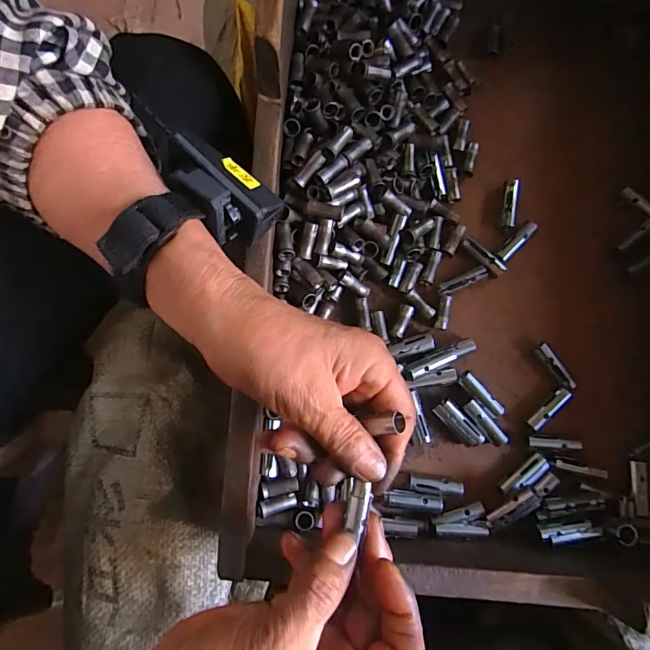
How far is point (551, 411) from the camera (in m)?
0.31
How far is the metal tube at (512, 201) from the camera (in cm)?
33.2
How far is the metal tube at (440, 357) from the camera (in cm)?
31.4
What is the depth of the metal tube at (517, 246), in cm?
32.7
